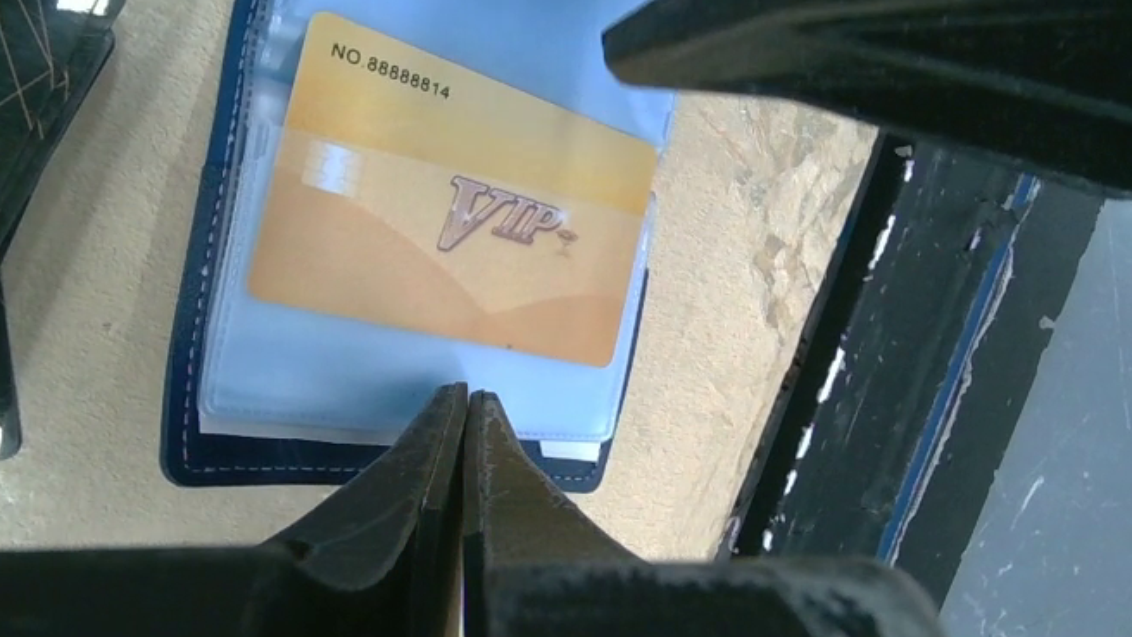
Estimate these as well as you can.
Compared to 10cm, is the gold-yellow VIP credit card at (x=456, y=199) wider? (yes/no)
no
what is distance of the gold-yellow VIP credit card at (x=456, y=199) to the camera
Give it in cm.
14.9cm
